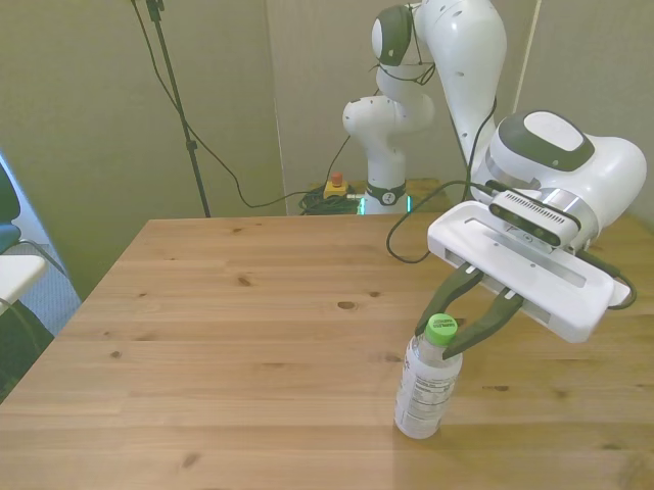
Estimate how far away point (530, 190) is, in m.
0.492
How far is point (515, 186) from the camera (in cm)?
50.7
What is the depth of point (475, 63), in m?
0.599
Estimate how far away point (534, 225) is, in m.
0.440
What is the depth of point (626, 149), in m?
0.467
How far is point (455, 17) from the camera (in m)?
0.607
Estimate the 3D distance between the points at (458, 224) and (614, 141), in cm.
20.9
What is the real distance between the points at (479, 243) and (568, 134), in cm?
16.4
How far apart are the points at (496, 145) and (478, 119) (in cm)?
16.7
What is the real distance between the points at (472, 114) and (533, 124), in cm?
17.4
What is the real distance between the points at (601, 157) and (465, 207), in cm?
15.9
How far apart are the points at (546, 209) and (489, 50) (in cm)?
29.3
